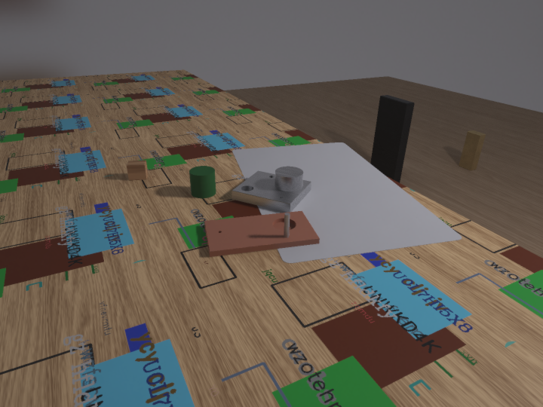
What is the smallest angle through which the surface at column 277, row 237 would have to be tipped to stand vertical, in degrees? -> about 90°
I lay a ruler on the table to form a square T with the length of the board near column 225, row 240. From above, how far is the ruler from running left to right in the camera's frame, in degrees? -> about 76°
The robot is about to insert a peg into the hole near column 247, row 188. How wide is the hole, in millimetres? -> about 20 millimeters
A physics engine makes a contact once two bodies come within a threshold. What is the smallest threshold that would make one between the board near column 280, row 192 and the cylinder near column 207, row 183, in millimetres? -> about 33 millimeters
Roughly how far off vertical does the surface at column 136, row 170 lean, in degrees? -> about 0°
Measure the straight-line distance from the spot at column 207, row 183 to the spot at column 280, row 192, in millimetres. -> about 114 millimeters
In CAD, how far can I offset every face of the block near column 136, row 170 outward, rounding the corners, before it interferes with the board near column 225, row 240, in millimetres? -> about 195 millimeters
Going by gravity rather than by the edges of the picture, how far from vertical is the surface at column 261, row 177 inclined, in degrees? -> about 90°
